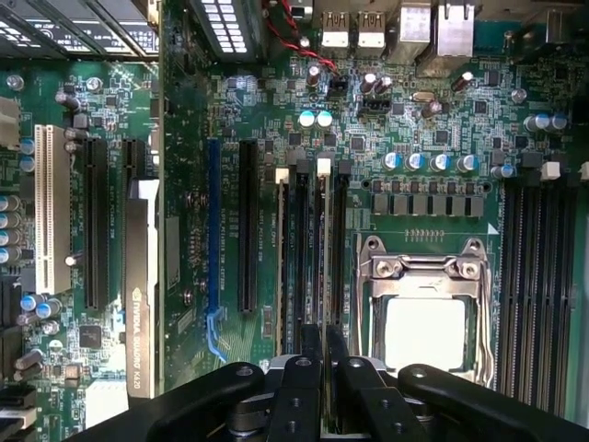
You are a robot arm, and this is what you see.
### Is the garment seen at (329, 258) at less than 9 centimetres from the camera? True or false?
I'd need a view that shows the garment, and this one doesn't.

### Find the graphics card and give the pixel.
(138, 295)

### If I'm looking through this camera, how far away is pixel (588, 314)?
About 20.0 centimetres.

